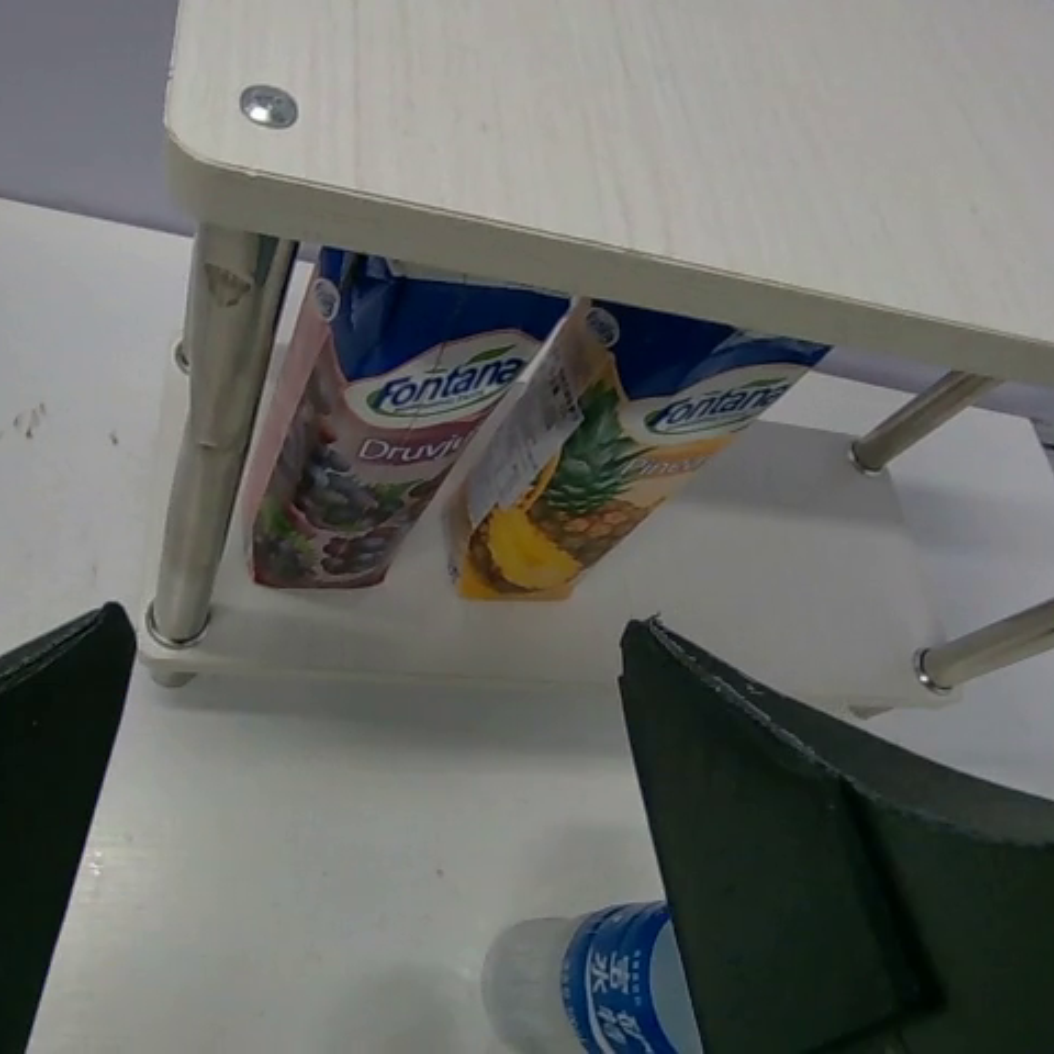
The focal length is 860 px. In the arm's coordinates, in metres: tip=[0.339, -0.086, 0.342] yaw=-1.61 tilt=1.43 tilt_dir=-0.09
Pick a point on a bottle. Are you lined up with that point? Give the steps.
Bottle: pixel (593, 982)
Where the gripper would land if lowered vertically: (191, 896)
Gap right in the picture ≈ 0.148 m
Gap up in the picture ≈ -0.039 m
Picture right, in the arm's axes = (cos(yaw), sin(yaw)) = (cos(-1.61), sin(-1.61)) = (-0.039, -0.999)
Picture up, in the arm's axes = (-sin(yaw), cos(yaw)) = (0.999, -0.039)
Move = gap right × picture right + gap up × picture up = 0.148 × (-0.039, -0.999) + (-0.039) × (0.999, -0.039) = (-0.045, -0.146) m
Goal = tip + move = (0.339, -0.086) + (-0.045, -0.146) = (0.294, -0.232) m
Length of the move = √((-0.045)² + (-0.146)²) = 0.153 m
Lined up (within 0.02 m)? 0.153 ≥ 0.02, so no
